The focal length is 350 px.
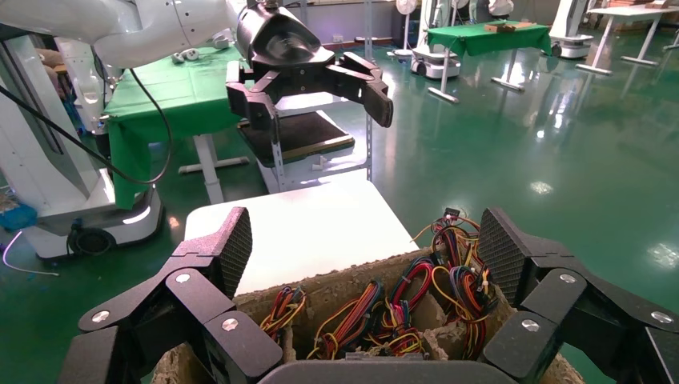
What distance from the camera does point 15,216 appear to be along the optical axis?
1595 mm

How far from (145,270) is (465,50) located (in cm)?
333.7

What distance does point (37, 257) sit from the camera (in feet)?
6.130

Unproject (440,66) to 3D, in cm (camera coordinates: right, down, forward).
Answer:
(124.1, -164.4, 439.7)

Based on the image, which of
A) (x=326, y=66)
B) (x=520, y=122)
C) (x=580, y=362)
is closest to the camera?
(x=326, y=66)

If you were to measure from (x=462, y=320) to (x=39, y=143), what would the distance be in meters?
1.902

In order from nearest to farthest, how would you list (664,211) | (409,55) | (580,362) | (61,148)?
(580,362) → (61,148) → (664,211) → (409,55)

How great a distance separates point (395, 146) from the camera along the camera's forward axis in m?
2.913

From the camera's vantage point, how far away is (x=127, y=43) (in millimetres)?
497

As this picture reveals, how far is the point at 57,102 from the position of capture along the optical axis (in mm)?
1613

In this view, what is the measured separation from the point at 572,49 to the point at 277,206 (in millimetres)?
5978

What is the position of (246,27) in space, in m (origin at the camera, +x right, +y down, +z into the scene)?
(-0.103, -0.180, 0.371)

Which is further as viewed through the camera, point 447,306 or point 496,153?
point 496,153

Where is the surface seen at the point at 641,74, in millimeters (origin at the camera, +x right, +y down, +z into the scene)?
(3790, -1548, 4384)

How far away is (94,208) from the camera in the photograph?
1.724m

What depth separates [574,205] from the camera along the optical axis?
2170mm

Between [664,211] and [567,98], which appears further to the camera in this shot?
[567,98]

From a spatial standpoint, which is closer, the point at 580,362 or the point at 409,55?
the point at 580,362

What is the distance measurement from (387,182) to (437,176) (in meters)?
0.372

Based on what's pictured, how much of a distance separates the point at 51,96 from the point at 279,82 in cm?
183.6

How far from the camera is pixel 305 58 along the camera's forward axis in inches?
12.55

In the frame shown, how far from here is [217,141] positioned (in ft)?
9.892

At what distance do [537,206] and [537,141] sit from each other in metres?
0.992
